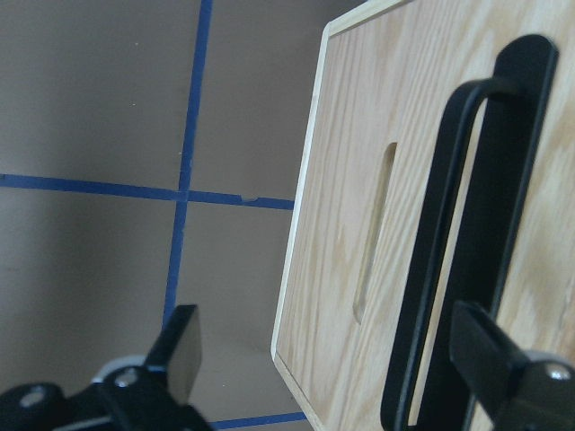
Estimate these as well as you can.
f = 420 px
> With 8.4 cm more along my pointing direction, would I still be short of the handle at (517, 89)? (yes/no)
no
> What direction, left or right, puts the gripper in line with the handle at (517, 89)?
right
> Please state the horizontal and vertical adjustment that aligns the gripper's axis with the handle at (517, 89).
8.1 cm to the right / 8.6 cm up
